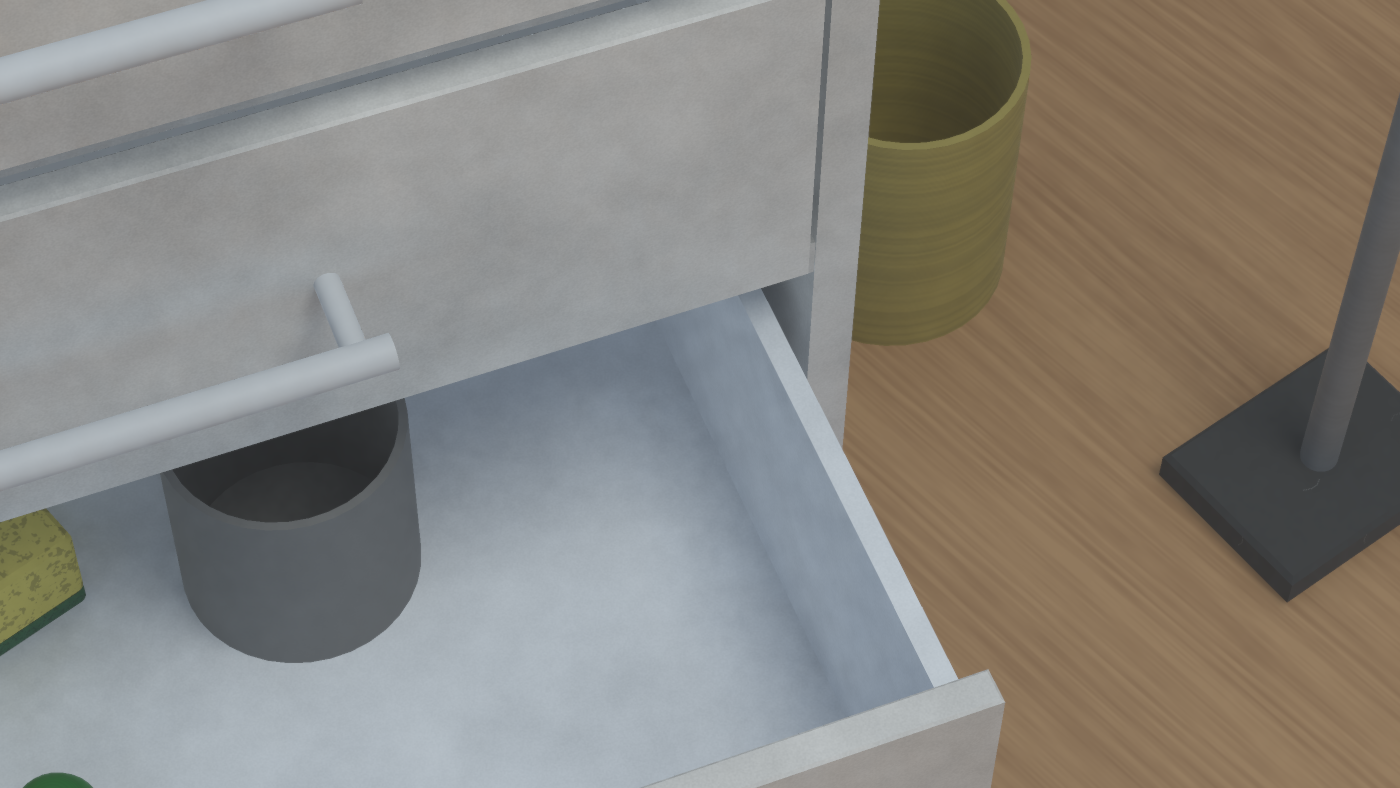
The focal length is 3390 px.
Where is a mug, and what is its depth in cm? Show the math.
Position in the image: (304, 563)
Edge pixels: (183, 584), (417, 512)
Span in the image = √((417 - 183)² + (584 - 512)²) = 245 px
True span ≈ 8.3 cm
Distance from the camera = focal length × true span / span in the image = 3390 × 8.3 / 245 = 114.8 cm
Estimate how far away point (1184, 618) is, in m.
1.183
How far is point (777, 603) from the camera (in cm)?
116.3
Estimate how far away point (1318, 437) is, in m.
1.186
